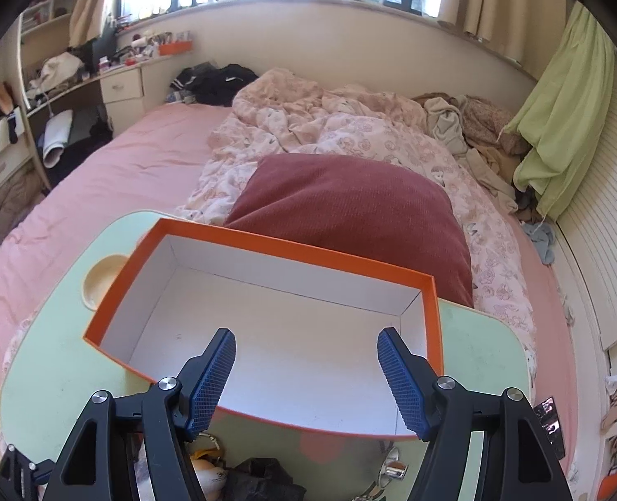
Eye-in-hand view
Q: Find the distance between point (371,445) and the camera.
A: ~0.162 metres
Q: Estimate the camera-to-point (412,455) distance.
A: ~0.156 metres
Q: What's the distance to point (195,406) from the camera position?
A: ~0.062 metres
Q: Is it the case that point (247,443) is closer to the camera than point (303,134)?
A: yes
